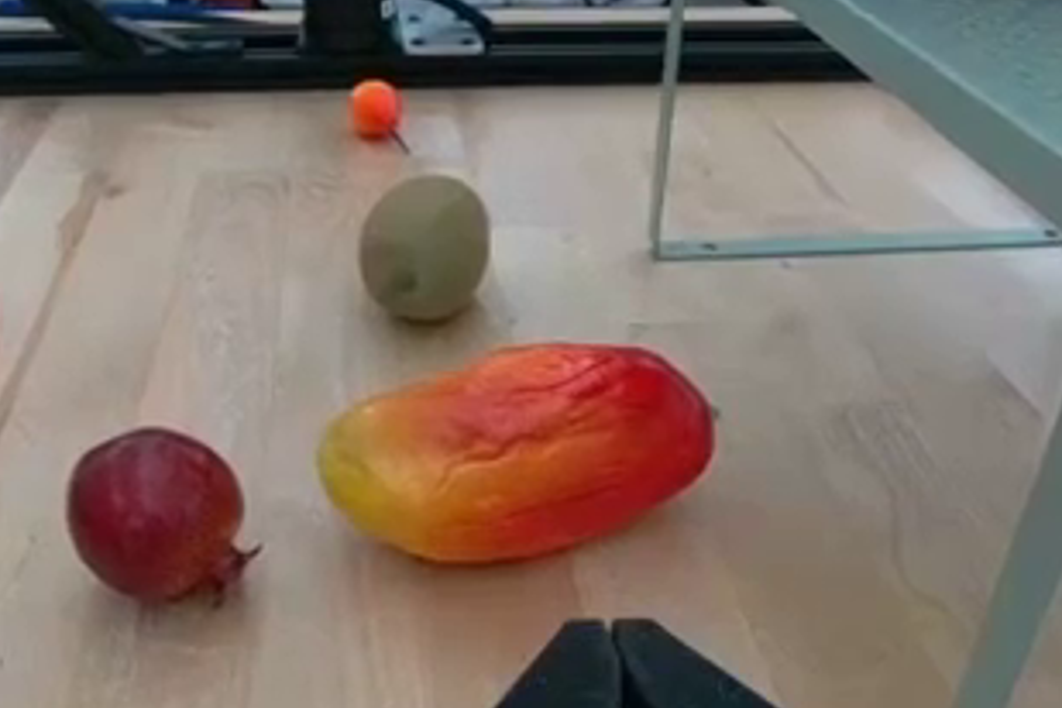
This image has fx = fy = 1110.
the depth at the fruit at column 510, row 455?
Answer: Approximately 31.8 cm
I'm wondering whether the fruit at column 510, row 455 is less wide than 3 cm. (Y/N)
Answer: N
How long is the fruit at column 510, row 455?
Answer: Approximately 11.3 cm
